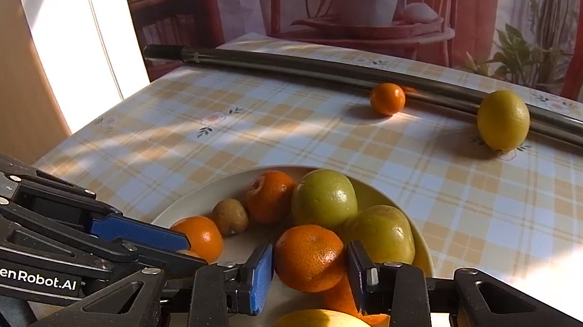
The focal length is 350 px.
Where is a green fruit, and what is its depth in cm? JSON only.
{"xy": [324, 198], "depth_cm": 21.5}
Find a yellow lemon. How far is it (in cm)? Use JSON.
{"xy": [503, 117], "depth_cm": 27.9}
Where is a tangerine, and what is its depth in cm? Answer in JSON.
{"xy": [309, 254], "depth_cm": 13.9}
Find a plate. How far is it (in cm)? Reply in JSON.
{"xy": [283, 300], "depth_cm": 20.3}
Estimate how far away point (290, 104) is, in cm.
40.5
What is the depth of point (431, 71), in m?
0.461
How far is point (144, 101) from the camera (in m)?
0.457
